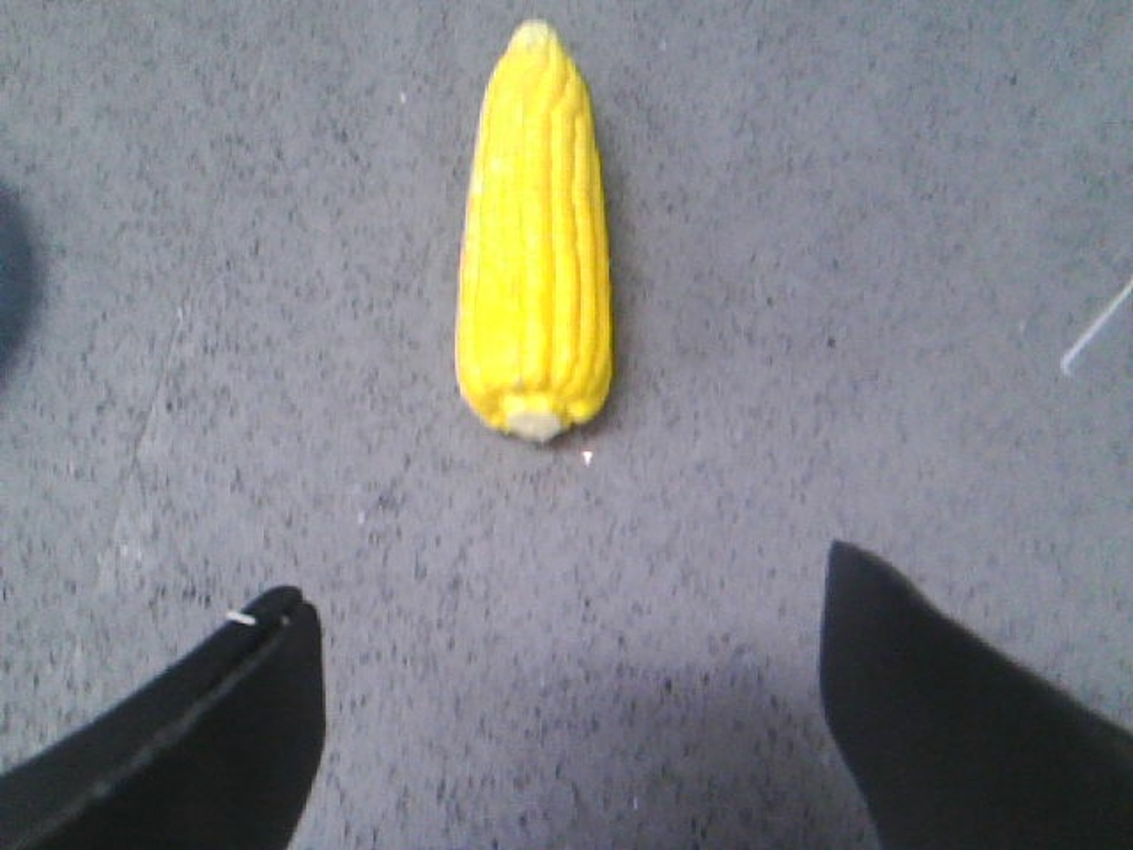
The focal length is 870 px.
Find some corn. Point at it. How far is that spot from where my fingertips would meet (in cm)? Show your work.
Where the fingertips would meet: pixel (583, 643), depth ≈ 11.7 cm
Corn: pixel (533, 310), depth ≈ 27.0 cm
Forward = object depth - fingertip depth = 27.0 - 11.7 = 15.3 cm
Right of the fingertips ≈ -1.1 cm
Down from the fingertips ≈ -6.1 cm
Total distance = sqrt(forward^2 + right^2 + down^2) = sqrt(15.3^2 + (-1.1)^2 + (-6.1)^2) = 16.5 cm
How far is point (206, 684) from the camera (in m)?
0.087
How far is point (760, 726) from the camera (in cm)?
25.5
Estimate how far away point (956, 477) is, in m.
0.298
